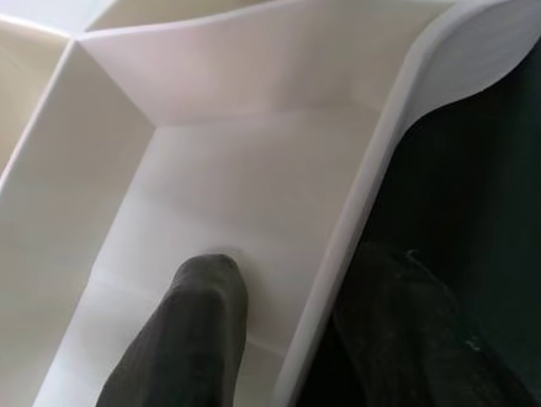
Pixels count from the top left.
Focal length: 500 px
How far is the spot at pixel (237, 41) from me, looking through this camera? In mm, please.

Approximately 89 mm.

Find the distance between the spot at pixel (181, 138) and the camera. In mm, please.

Looks like 124 mm.

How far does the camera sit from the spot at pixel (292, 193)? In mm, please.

Approximately 114 mm.

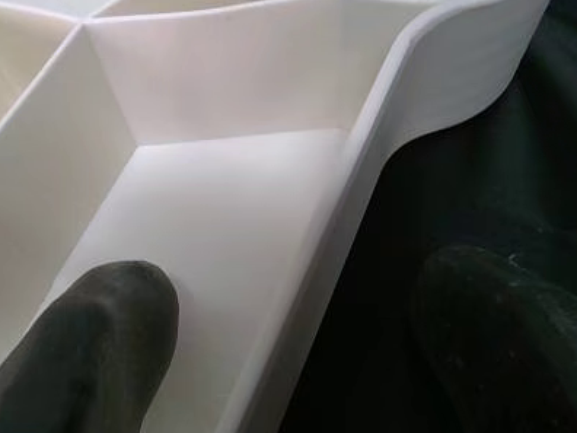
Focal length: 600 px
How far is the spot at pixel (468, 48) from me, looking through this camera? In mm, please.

Approximately 106 mm.

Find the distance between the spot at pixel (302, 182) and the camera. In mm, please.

Looks like 123 mm.

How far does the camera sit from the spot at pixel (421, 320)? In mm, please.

Approximately 104 mm.

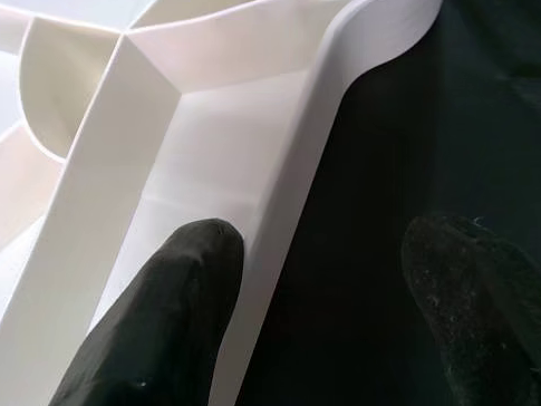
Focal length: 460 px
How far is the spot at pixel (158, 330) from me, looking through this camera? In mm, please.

Approximately 61 mm.

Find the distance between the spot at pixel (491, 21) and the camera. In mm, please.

Looks like 129 mm.

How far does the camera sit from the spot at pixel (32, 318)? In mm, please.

Approximately 127 mm.

